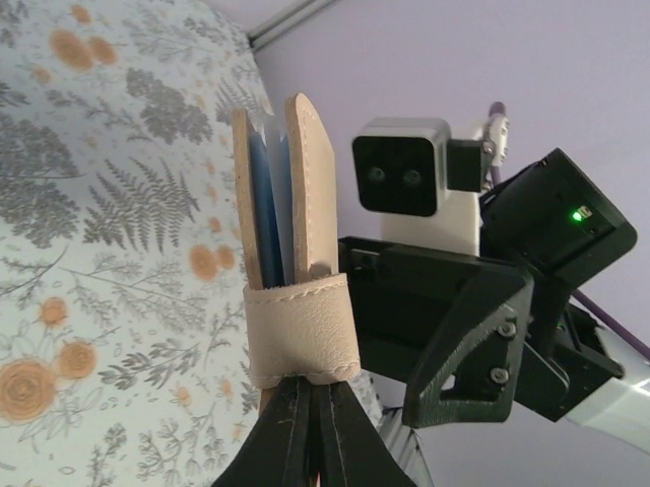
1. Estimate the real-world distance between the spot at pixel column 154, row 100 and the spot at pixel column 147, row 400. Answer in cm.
It comes to 32.0 cm.
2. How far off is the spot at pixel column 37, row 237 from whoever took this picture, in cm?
Approximately 31.5 cm.
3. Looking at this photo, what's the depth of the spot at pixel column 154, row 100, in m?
It's about 0.483 m away.
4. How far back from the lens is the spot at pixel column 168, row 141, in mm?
Depth: 479 mm.
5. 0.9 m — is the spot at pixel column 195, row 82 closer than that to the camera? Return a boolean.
True
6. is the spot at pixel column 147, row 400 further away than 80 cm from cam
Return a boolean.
False
